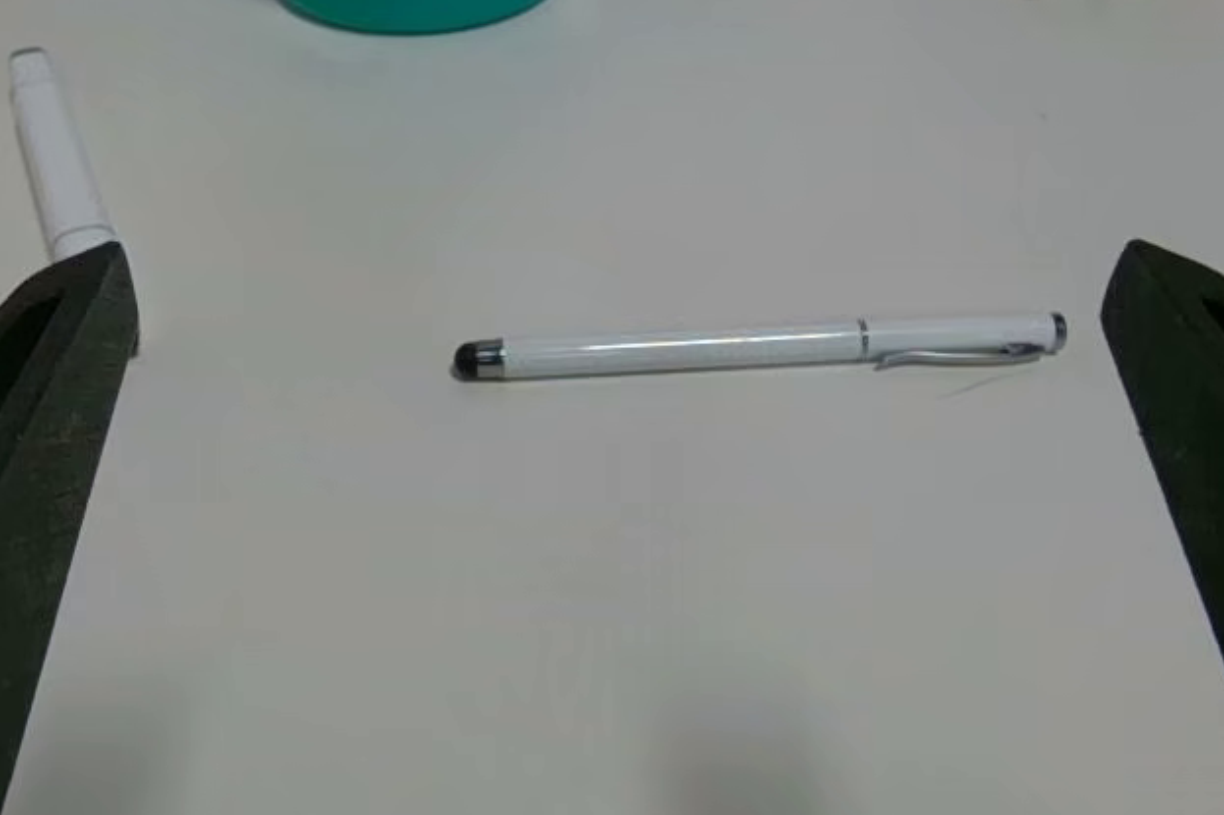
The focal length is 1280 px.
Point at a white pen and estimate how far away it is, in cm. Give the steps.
Location: (761, 348)
Opposite edges: (452, 366), (1066, 335)
Span in pixels = sqrt((1066 - 452)**2 + (366 - 335)**2) = 615 px
True span ~ 14.6 cm
Distance from the camera = focal length * true span / span in pixels = 1280 * 14.6 / 615 = 30.4 cm
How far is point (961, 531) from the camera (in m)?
0.263
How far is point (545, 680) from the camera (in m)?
0.237
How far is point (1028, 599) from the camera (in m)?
0.249
